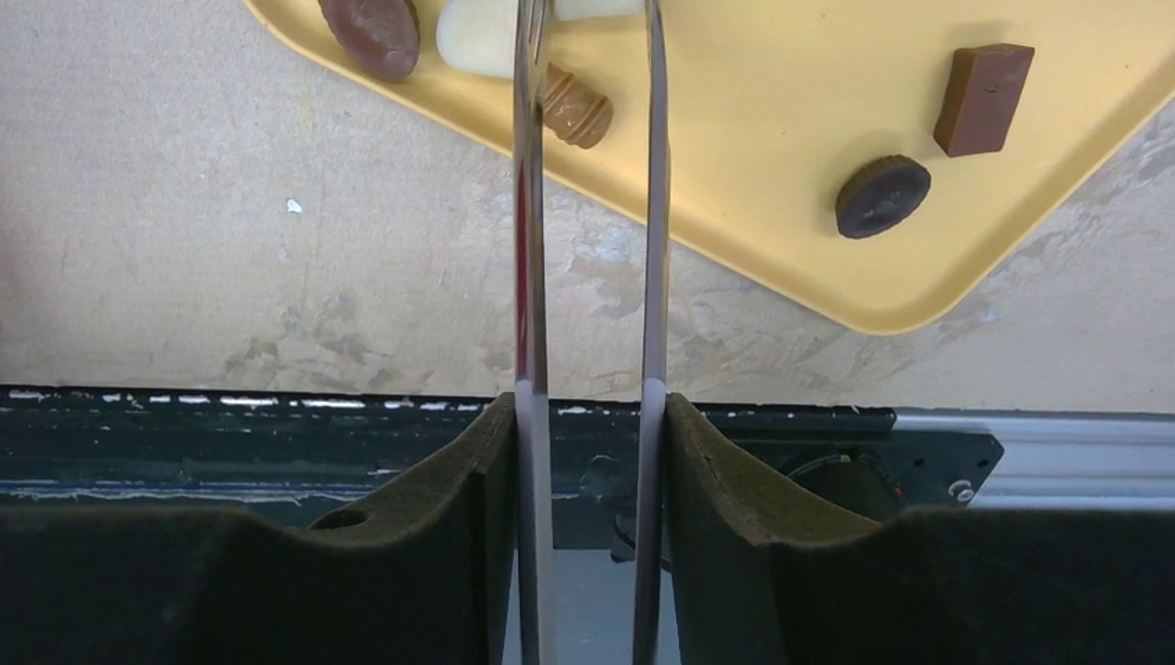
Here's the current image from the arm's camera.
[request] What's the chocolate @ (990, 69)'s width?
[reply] 2.4cm
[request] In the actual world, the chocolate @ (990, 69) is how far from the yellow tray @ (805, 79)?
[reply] 6.1cm
